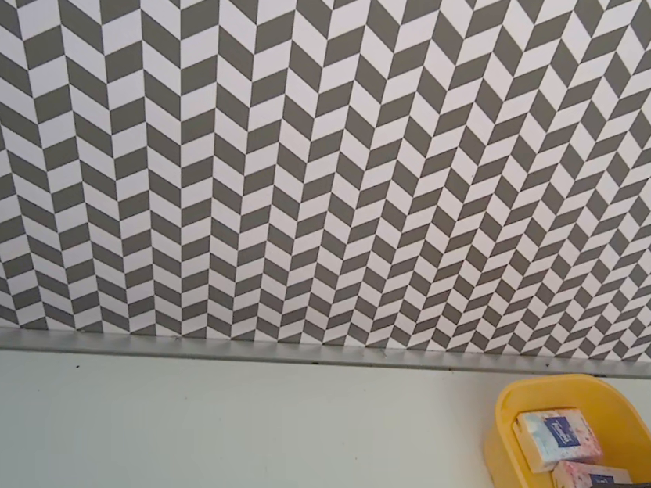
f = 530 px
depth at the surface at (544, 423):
530 mm.
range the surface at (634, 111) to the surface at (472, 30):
170 mm.
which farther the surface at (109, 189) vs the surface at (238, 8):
The surface at (109, 189).
